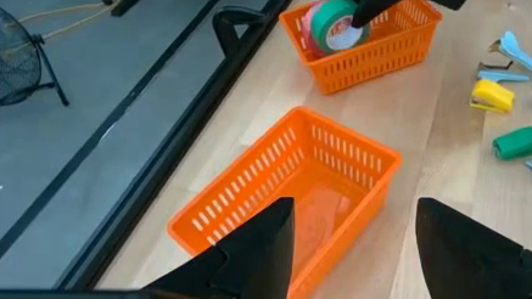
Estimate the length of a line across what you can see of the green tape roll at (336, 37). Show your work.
Physical size: about 4.7 cm
Opposite edges: (315, 40), (352, 15)
Apparent size = sqrt((352 - 315)^2 + (40 - 15)^2) = 45 px
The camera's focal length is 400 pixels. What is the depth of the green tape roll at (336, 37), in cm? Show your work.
Distance from the camera = focal length * physical size / apparent size = 400 * 4.7 / 45 = 41.8 cm
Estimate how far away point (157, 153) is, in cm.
40.0
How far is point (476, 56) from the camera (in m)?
0.44
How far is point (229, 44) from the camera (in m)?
0.56
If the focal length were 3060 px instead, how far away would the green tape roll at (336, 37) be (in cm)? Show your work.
Distance from the camera = focal length * physical size / apparent size = 3060 * 4.7 / 45 = 319.6 cm
